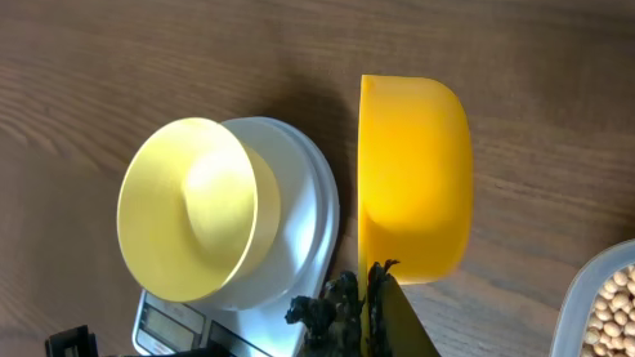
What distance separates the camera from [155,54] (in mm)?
434

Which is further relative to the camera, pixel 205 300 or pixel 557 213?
pixel 205 300

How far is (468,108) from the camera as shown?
0.283m

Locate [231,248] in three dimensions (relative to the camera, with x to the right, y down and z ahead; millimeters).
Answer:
(-61, 50, 308)

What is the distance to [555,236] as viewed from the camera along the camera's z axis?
0.249 m

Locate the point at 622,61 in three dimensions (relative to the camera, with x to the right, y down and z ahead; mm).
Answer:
(191, -73, 242)

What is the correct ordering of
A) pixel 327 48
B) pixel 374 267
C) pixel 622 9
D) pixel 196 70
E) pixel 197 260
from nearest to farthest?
1. pixel 374 267
2. pixel 622 9
3. pixel 197 260
4. pixel 327 48
5. pixel 196 70

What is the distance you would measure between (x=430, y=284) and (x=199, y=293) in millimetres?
151

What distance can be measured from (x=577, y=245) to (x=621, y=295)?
2.49 inches

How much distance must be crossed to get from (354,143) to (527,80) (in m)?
0.132

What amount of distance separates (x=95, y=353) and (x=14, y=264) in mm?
266

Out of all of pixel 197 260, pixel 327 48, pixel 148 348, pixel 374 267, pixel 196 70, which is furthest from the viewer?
pixel 196 70

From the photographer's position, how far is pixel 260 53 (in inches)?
14.65

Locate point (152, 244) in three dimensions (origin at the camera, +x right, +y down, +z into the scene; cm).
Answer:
(-11.7, 4.6, 31.0)

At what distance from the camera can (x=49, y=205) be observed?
1.569 ft

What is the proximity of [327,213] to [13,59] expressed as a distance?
1.644 ft

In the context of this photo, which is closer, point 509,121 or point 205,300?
point 509,121

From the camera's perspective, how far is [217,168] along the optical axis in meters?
0.316

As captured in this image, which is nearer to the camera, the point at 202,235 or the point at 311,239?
the point at 311,239

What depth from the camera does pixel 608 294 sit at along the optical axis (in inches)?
7.32

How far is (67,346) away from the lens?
0.257 m

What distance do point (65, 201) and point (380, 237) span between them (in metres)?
0.462

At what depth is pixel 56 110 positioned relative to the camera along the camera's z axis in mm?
498
